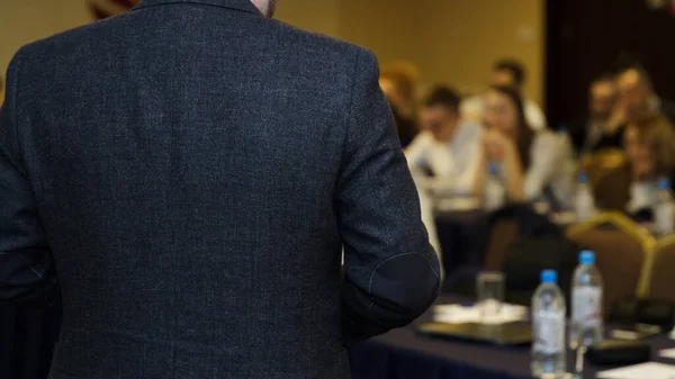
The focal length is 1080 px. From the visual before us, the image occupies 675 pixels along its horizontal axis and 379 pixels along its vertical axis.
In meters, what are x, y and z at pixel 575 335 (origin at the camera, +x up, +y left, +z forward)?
(-0.40, -0.65, 2.94)

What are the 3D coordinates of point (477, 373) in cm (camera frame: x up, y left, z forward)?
(-45, -34, 261)

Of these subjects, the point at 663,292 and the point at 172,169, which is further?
the point at 663,292

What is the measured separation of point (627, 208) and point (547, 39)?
7.00 meters

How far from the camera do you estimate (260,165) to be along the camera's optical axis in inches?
61.4

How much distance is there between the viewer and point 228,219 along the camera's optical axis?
157cm

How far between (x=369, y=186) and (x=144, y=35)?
402 mm

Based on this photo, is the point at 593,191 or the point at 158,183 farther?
the point at 593,191

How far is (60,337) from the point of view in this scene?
1.70 metres

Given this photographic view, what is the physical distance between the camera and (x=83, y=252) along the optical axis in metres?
1.63

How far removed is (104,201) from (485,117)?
612 cm

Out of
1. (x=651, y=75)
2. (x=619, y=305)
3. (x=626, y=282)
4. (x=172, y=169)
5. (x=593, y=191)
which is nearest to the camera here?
(x=172, y=169)

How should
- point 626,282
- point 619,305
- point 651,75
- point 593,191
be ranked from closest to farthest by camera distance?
point 619,305, point 626,282, point 593,191, point 651,75

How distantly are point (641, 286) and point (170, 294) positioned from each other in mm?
2695

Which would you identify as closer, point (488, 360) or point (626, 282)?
point (488, 360)

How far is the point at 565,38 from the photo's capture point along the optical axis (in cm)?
1278

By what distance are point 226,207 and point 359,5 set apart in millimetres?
10063

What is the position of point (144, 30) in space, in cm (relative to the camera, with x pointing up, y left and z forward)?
(24, 29, 161)

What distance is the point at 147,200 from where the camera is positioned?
158 cm

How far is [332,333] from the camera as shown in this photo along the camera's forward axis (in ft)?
5.48

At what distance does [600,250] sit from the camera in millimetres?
4148

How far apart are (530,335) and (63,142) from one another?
169 cm

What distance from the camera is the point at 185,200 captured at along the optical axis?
1569mm
